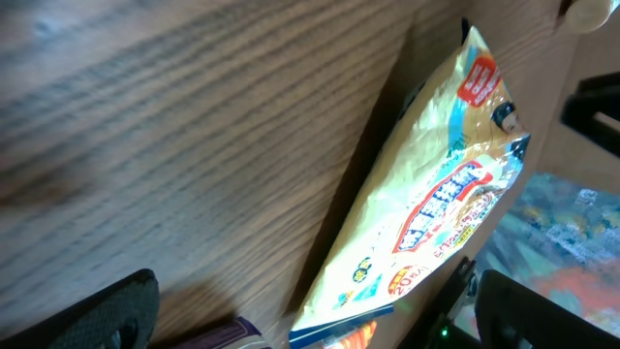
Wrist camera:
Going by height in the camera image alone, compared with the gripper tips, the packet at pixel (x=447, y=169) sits higher.
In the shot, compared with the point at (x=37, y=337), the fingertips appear higher.
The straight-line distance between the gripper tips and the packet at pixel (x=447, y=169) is 0.141 m.
